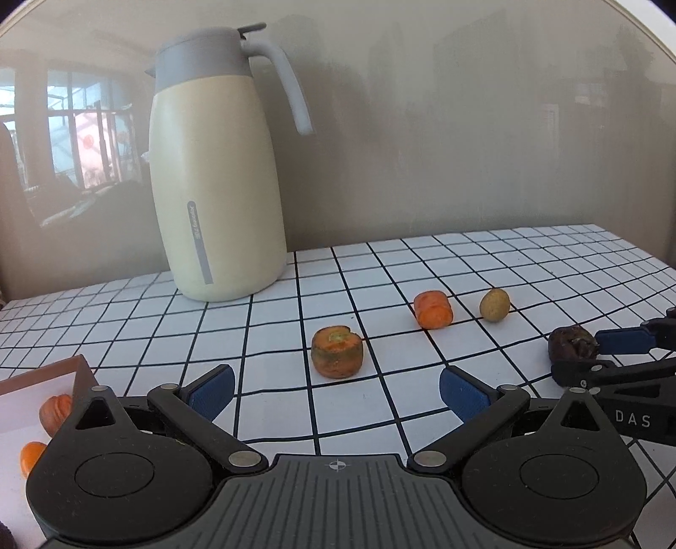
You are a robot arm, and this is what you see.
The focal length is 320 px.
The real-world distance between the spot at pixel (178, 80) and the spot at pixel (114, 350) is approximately 253 millimeters.
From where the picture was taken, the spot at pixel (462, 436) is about 68 millimeters away.
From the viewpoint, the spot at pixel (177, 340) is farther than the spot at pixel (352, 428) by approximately 82 millimeters.
